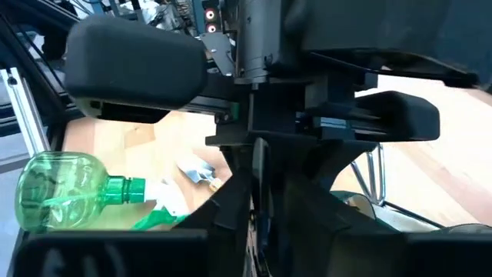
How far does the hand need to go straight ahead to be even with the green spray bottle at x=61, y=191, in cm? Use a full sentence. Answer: The gripper's remaining advance to be level with the green spray bottle at x=61, y=191 is 12.5 cm.
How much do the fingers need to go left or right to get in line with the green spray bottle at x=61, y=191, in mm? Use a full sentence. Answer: To line the gripper up with the green spray bottle at x=61, y=191, it needs to move 201 mm left.
